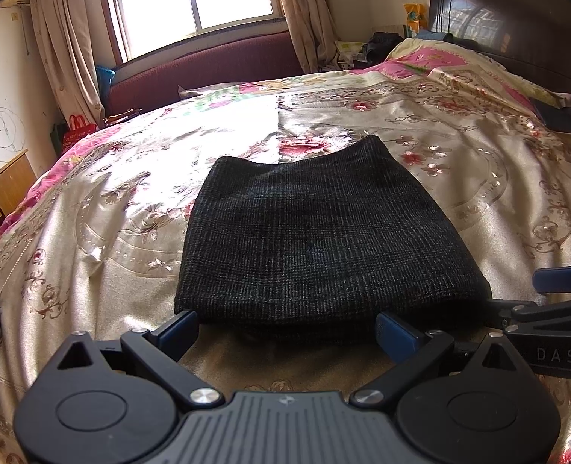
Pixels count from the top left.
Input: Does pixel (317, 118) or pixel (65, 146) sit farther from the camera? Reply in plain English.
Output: Pixel (65, 146).
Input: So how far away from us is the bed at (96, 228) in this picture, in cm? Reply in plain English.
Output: Roughly 32.8 cm from the viewpoint.
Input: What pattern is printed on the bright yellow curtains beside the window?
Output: The curtains beside the window are not bright yellow; they are a plain beige colour.
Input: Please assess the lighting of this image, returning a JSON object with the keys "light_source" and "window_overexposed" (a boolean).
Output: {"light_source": "daylight from the window", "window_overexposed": true}
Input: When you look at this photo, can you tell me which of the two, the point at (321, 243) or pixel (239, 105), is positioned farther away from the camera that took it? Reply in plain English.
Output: The farther one is pixel (239, 105).
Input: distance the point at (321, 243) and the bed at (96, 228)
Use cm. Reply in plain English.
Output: It comes to 31.6 cm.
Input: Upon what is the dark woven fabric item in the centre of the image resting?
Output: On the shiny floral bedspread.
